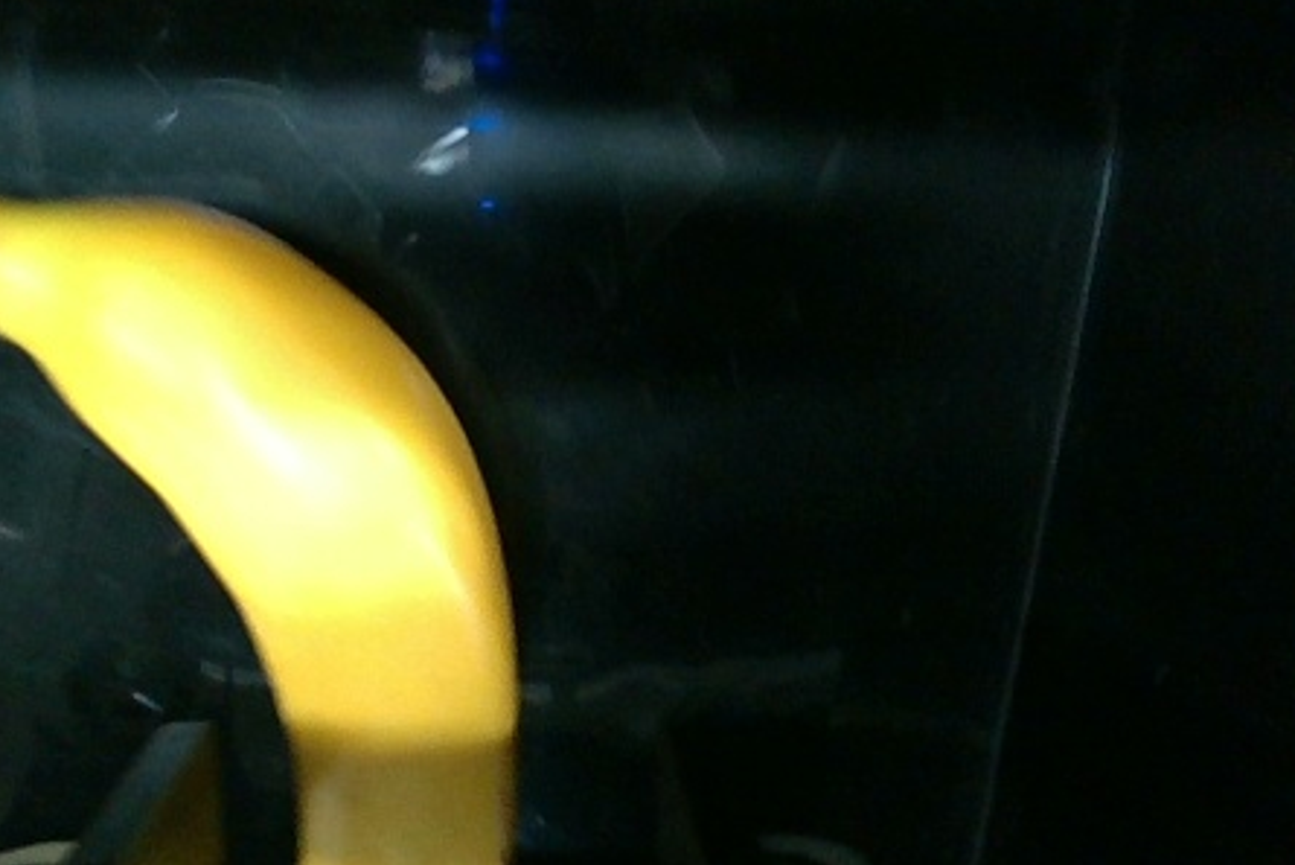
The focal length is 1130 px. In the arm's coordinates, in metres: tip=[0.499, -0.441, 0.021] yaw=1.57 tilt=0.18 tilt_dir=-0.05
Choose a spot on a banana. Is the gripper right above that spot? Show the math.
Banana: at (289, 429)
Where the gripper would land: (438, 774)
Offset right in the image ≈ -0.018 m
Offset up in the image ≈ 0.054 m
Image right, in the arm's axes = (cos(yaw), sin(yaw)) = (cos(1.57), sin(1.57)) = (0.001, 1.000)
Image up, in the arm's axes = (-sin(yaw), cos(yaw)) = (-1.000, 0.001)
Move = offset right × image right + offset up × image up = -0.018 × (0.001, 1.000) + 0.054 × (-1.000, 0.001) = (-0.054, -0.018) m
New position = tip + move = (0.499, -0.441) + (-0.054, -0.018) = (0.445, -0.459) m
Distance to move = √((-0.054)² + (-0.018)²) = 0.057 m
Lined up (within 0.02 m)? 0.057 ≥ 0.02, so no
